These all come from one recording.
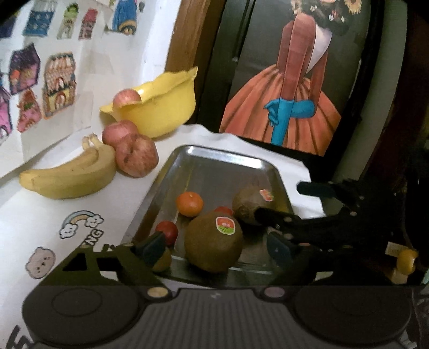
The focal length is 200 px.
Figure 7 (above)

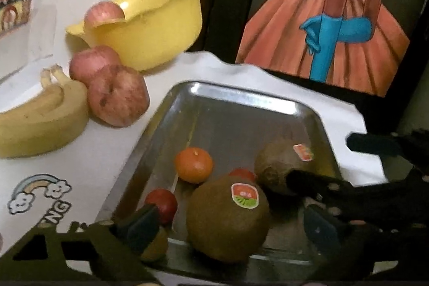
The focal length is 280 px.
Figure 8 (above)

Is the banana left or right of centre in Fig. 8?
Left.
